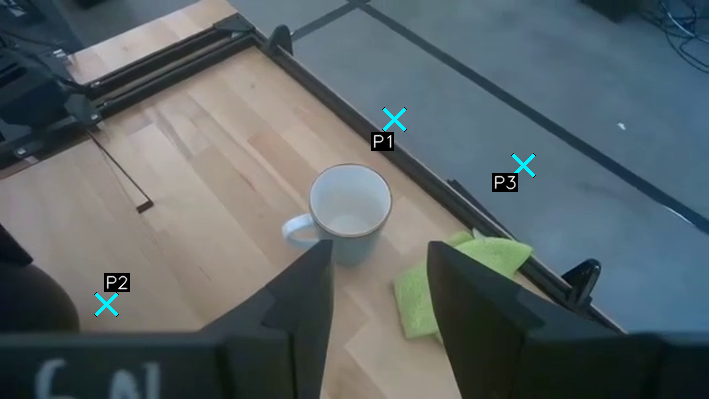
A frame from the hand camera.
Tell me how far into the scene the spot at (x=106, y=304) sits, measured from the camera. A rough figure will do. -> About 30cm.
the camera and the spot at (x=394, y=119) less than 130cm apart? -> No.
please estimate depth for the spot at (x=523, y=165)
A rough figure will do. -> About 166cm.
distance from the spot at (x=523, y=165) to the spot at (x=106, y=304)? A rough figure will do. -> About 169cm.
